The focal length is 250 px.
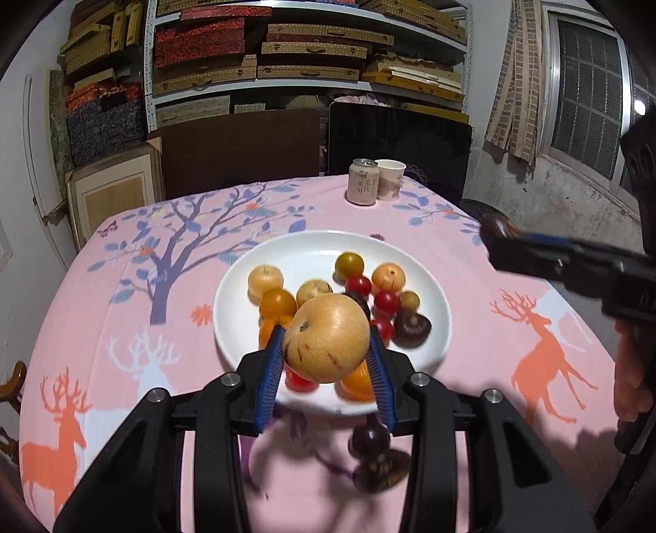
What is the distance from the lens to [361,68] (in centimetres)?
105.7

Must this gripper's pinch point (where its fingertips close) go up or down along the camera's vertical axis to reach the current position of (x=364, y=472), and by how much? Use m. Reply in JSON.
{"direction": "down", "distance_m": 0.107}

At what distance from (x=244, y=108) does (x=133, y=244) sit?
1036 millimetres

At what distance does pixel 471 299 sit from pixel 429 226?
19.8 cm

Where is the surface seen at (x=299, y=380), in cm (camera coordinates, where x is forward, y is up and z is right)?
(19.2, -9.0, -2.0)

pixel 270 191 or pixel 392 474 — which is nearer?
pixel 392 474

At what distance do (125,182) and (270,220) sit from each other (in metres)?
1.08

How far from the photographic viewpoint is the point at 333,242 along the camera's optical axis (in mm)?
364

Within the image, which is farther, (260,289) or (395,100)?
(395,100)

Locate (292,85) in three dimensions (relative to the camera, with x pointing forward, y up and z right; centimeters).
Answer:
(102.4, 94.1, -16.2)

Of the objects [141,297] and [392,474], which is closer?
[392,474]

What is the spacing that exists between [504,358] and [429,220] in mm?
330

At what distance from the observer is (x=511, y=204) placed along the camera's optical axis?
4.107 feet

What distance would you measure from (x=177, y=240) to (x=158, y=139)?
96.8cm

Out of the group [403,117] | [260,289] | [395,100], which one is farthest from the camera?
[395,100]

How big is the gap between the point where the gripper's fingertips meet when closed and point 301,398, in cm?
10.0

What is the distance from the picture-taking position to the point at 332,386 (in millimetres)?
212

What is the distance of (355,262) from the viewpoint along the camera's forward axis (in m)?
0.31

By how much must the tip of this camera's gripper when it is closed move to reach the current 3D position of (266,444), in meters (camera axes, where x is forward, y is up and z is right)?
(0.042, -0.113, -0.049)

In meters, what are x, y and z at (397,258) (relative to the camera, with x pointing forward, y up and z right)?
(0.337, 0.017, 0.100)

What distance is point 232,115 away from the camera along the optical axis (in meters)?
1.02

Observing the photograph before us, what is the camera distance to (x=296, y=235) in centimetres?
35.3

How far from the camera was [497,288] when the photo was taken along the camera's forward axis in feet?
1.09

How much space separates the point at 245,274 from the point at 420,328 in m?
0.21

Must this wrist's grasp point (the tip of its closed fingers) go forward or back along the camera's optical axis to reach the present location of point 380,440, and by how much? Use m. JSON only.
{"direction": "forward", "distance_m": 0.030}

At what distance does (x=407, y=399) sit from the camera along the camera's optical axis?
0.233ft

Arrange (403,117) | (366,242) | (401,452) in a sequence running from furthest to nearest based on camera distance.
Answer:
(403,117) > (366,242) > (401,452)
